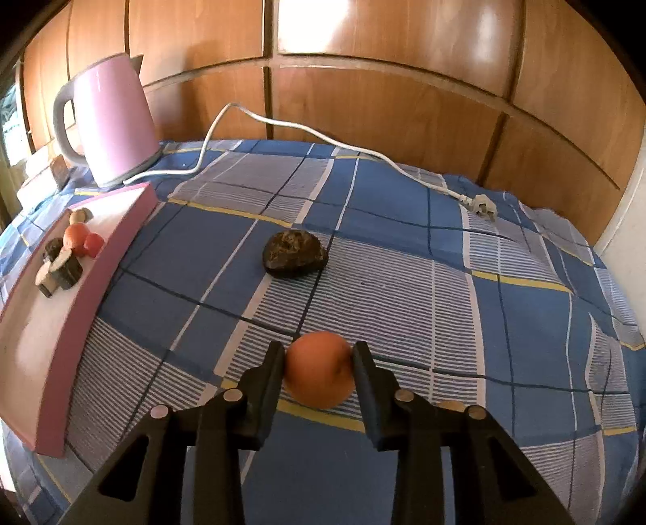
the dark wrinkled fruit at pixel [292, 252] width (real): 5 centimetres.
